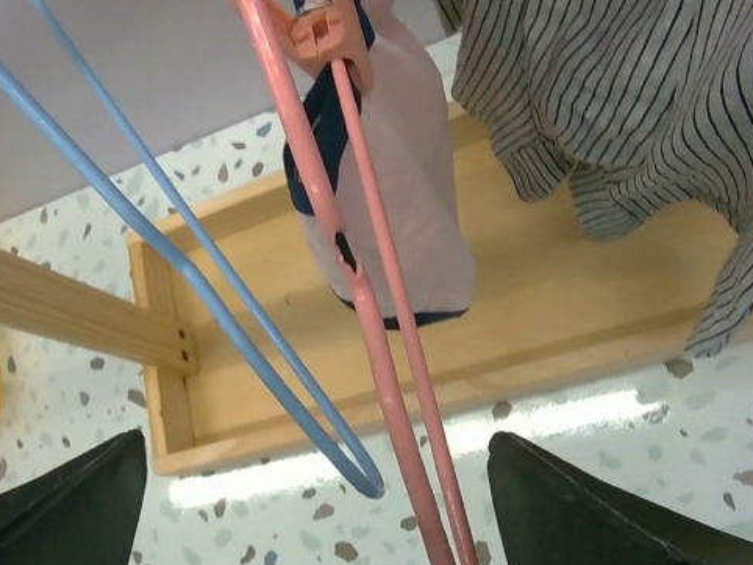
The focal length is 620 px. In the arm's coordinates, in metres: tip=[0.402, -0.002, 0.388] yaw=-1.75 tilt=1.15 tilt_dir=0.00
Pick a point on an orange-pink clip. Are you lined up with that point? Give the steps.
Orange-pink clip: at (325, 35)
Where the gripper would land, going straight down: (495, 499)
Gap right in the image: about 0.004 m
Gap up in the image: about 0.118 m
Image right, in the arm's axes = (cos(yaw), sin(yaw)) = (cos(-1.75), sin(-1.75)) = (-0.178, -0.984)
Image up, in the arm's axes = (-sin(yaw), cos(yaw)) = (0.984, -0.178)
Move = gap right * image right + gap up * image up = 0.004 * (-0.178, -0.984) + 0.118 * (0.984, -0.178) = (0.115, -0.025) m
New position = tip + move = (0.402, -0.002) + (0.115, -0.025) = (0.517, -0.027) m
Distance to move = sqrt(0.115^2 + (-0.025)^2) = 0.118 m
Lined up (within 0.02 m)? 0.118 >= 0.02, so no
